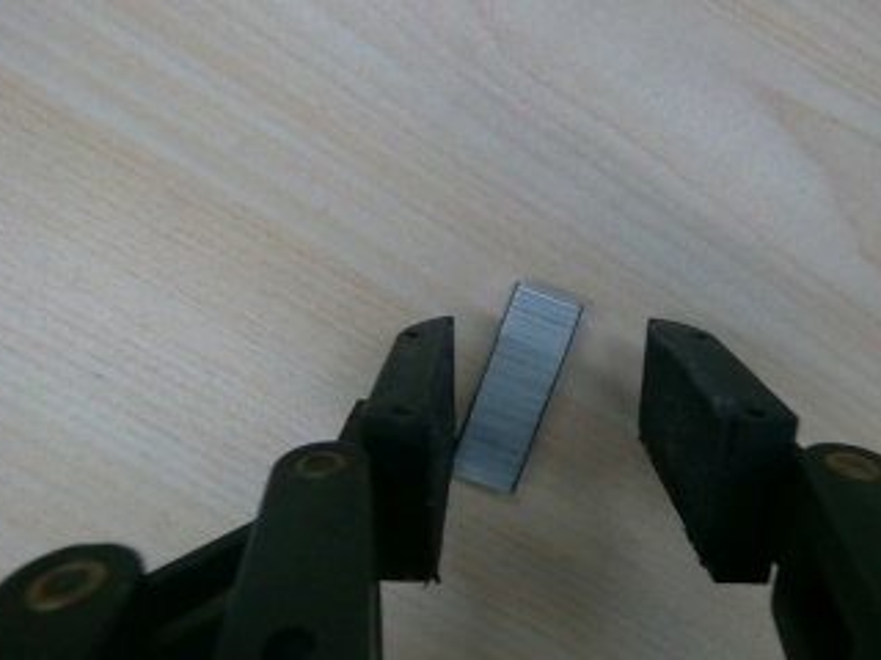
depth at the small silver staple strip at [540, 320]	0.11 metres
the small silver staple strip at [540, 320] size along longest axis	0.04 metres
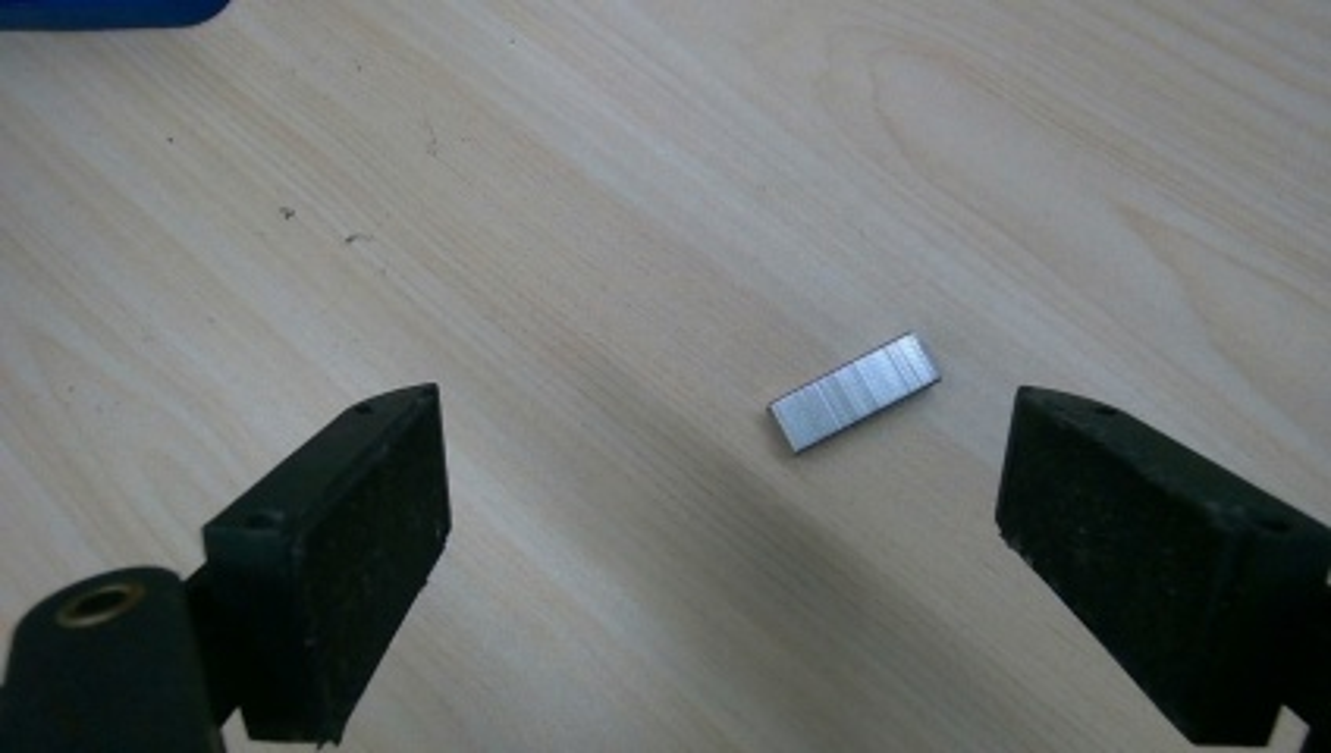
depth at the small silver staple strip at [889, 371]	0.15 metres
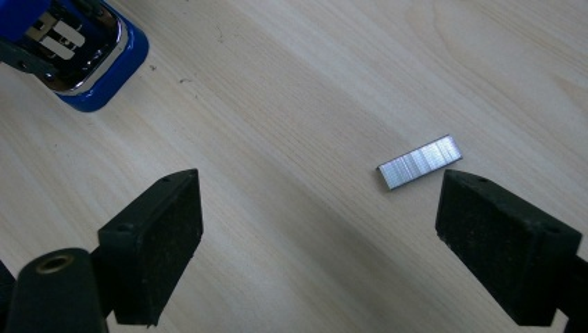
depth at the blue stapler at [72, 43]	0.14 metres
